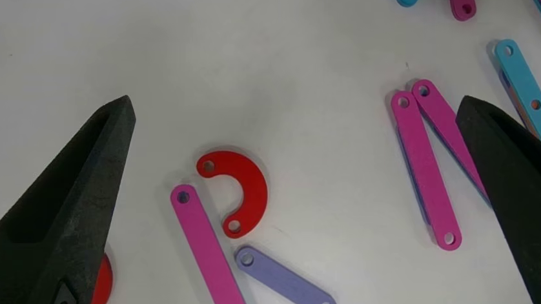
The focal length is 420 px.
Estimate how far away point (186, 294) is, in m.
0.314
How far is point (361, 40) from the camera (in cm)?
34.8
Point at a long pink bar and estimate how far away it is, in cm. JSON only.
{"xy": [415, 141], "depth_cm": 33.0}
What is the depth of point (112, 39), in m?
0.335
